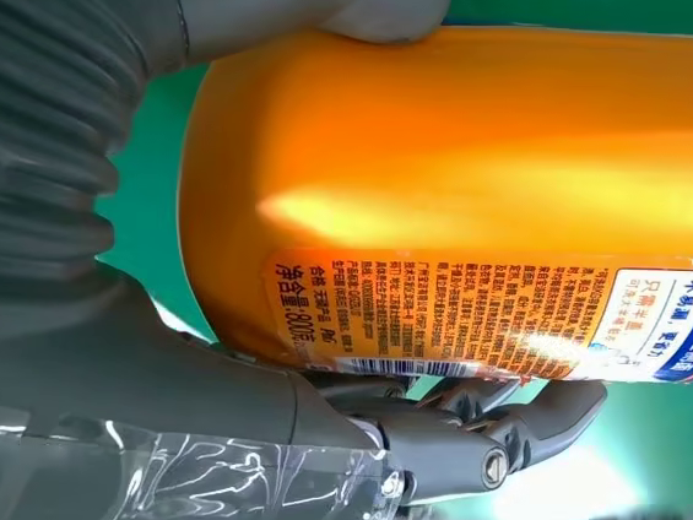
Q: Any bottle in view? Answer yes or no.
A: Yes.
